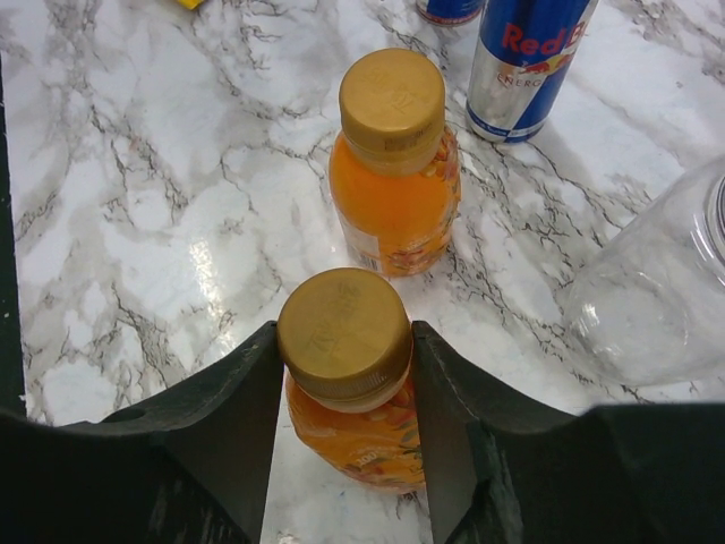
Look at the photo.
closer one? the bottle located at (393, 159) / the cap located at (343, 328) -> cap
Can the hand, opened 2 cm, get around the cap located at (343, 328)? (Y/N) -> N
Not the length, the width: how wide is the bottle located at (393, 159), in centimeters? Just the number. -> 5.7
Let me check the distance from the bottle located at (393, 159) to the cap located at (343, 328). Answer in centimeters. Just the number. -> 7.3
